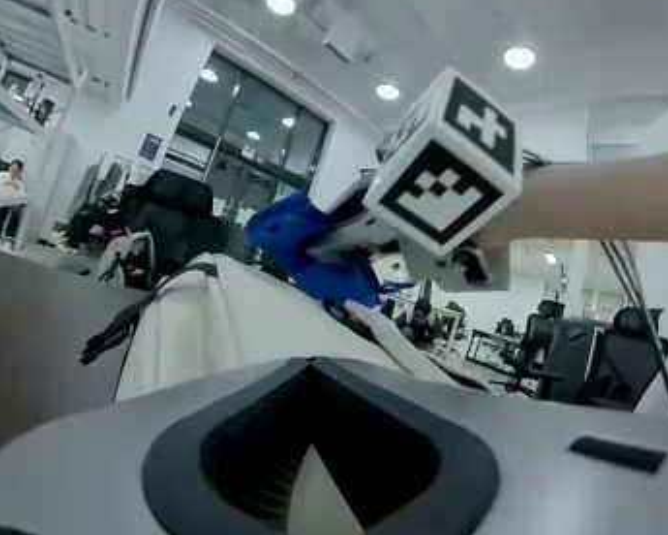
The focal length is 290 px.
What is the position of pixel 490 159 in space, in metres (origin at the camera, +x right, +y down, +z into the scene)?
(0.080, -0.052, 0.133)

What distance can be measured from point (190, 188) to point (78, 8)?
9.566ft

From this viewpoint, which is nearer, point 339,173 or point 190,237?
point 190,237

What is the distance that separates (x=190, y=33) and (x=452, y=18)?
16.344 ft

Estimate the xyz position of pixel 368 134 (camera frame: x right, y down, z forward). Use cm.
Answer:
(99.5, -355.3, 734.4)

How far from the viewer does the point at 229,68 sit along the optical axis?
5028mm

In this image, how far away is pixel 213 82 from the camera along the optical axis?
16.083 feet

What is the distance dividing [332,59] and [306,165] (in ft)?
8.70

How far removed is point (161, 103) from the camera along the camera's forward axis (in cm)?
417.3

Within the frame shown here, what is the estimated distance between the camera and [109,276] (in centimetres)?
85.8

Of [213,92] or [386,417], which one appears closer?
[386,417]

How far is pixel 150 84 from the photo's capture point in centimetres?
394.0

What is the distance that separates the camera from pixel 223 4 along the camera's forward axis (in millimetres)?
4117

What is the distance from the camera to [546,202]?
0.549 ft

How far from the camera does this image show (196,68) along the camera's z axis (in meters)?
4.38

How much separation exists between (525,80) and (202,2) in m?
6.74

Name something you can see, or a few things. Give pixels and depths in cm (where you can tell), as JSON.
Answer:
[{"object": "cloth", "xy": [301, 239], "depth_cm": 27.8}, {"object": "backpack", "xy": [198, 320]}]

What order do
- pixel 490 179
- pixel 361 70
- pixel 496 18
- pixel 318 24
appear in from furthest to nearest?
pixel 361 70 → pixel 318 24 → pixel 496 18 → pixel 490 179
